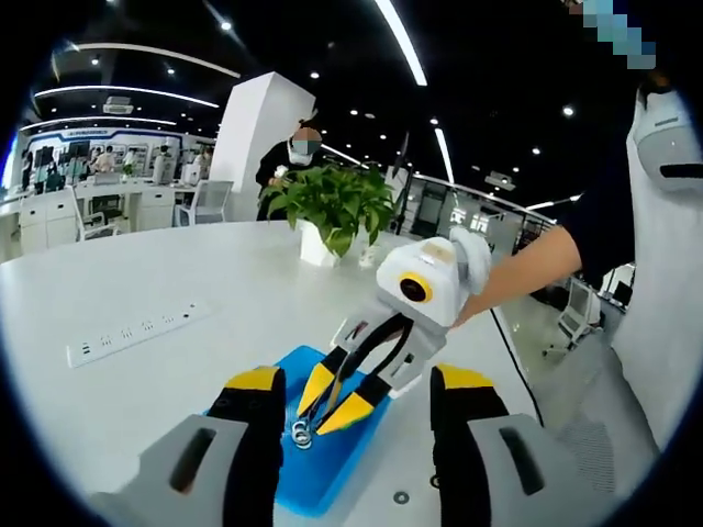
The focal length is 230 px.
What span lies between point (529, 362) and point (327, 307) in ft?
8.218

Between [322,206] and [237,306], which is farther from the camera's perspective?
[322,206]

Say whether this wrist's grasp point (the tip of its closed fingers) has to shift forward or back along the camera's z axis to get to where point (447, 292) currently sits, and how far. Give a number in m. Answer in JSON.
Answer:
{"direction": "forward", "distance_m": 0.040}

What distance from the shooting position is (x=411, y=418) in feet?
0.782

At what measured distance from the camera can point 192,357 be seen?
9.20 inches

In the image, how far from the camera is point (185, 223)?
6.305 ft

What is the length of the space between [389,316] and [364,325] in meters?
0.024

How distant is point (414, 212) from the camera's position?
215.72 inches

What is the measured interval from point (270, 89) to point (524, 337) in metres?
4.804

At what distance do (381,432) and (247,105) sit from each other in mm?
3717

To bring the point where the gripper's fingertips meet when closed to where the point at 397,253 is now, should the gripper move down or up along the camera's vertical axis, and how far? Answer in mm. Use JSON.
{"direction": "up", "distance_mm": 67}

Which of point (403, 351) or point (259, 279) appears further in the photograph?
point (259, 279)

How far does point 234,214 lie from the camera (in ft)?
8.990

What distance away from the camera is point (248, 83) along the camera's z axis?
245.8 centimetres

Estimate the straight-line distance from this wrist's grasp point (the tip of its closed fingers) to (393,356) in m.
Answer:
0.074

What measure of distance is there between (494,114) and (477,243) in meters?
3.683

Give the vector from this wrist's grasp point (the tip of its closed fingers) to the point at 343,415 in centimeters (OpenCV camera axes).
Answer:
(-1.3, 5.4, 3.1)

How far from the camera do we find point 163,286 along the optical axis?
13.73 inches

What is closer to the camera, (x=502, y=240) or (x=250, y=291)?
(x=250, y=291)

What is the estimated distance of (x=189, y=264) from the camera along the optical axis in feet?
1.555

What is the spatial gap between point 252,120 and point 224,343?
128.74 inches

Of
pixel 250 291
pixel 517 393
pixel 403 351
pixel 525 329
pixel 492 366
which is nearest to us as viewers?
pixel 403 351

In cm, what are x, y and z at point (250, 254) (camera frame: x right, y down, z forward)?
(-32.1, -3.2, 65.8)

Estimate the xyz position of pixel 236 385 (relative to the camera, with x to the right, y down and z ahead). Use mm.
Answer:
(-49, 49, 76)

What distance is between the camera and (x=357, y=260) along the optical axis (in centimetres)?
86.0

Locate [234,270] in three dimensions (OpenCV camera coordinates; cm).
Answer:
(-30.2, 1.5, 52.0)

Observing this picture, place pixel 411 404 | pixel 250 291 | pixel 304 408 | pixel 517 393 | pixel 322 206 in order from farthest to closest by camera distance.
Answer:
pixel 322 206
pixel 250 291
pixel 517 393
pixel 411 404
pixel 304 408
